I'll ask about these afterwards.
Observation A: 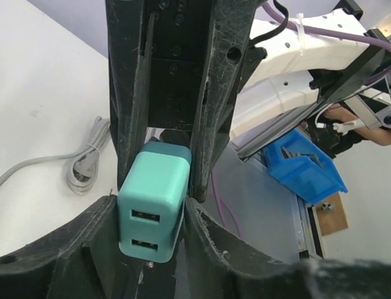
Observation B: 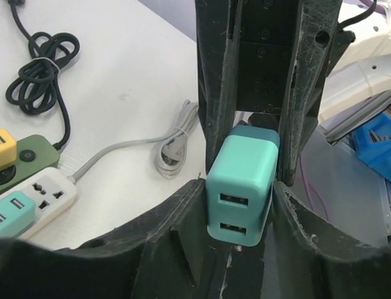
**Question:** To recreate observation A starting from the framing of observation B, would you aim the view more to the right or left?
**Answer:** right

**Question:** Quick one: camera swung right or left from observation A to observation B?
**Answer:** left

